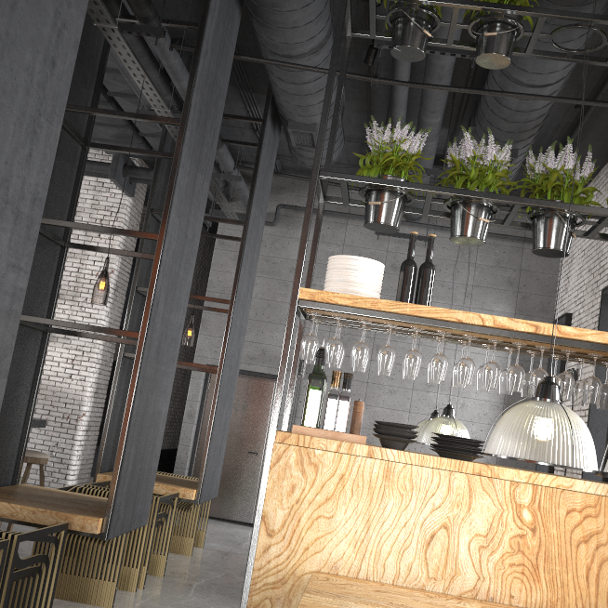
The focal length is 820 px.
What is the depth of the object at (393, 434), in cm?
465.5
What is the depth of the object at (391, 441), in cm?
465.0
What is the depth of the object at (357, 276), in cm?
481.6
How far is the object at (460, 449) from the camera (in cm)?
460.4
